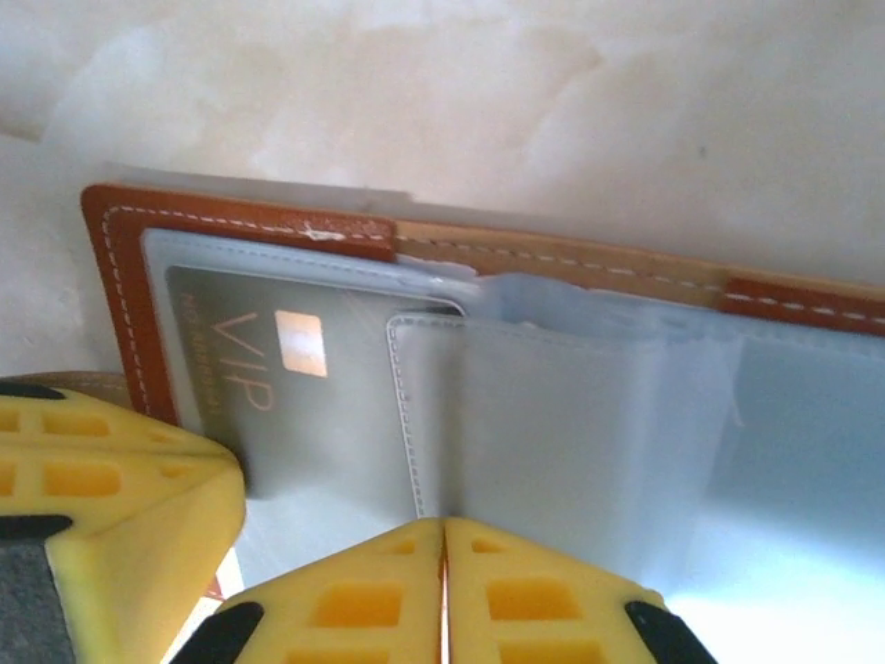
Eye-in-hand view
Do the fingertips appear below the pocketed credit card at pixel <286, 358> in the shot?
Yes.
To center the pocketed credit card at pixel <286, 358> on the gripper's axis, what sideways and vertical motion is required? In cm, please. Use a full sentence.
Aligning the claw with the pocketed credit card at pixel <286, 358> in gripper coordinates takes 2.7 cm left and 2.9 cm up.
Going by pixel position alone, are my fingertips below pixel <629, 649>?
No.
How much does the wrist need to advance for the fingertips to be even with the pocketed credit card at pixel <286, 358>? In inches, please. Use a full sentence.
To be level with the pocketed credit card at pixel <286, 358>, the gripper must still advance 0.5 in.
